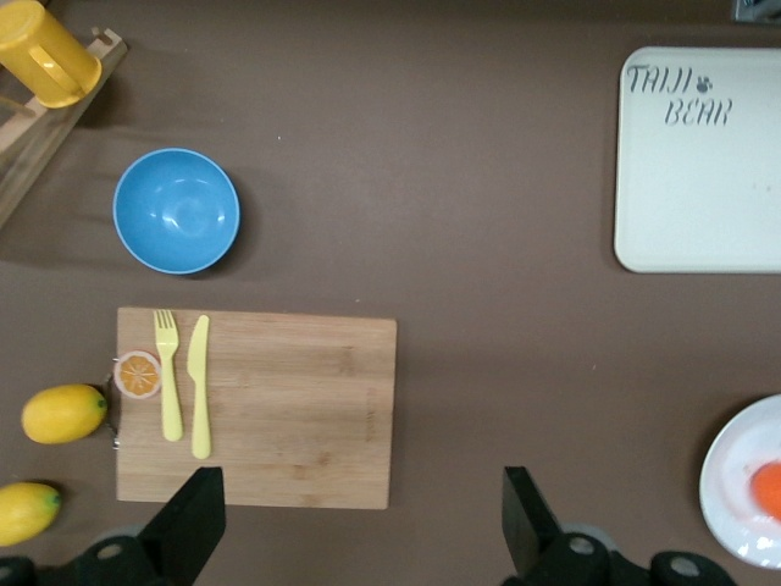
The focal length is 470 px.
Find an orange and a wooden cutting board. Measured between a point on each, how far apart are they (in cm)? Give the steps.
Orange: at (137, 369), depth: about 55.5 cm
Wooden cutting board: at (299, 383), depth: about 56.8 cm
Offset in the image plane: about 19.1 cm
Depth offset = 56.8 - 55.5 = 1.3 cm
Distance = sqrt(offset in the image plane^2 + depth offset^2) = sqrt(19.1^2 + 1.3^2) = 19.1 cm
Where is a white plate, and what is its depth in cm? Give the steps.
Location: (747, 444)
Edges: (740, 413), (740, 558)
Size in pixels = 558 - 413 = 145 px
True size: about 19.0 cm
Depth = focal length * true size / size in pixels = 470 * 19.0 / 145 = 61.6 cm
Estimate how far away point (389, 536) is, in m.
0.60
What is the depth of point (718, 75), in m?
0.57
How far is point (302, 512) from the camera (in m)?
0.59
